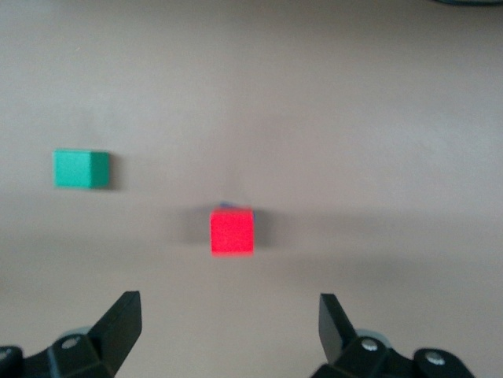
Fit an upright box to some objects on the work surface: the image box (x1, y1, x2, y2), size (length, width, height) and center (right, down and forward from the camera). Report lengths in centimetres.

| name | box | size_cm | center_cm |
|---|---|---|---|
| green cube | [53, 150, 110, 189] | [5.3, 4.8, 4.8] | [-22.6, -2.7, 41.1] |

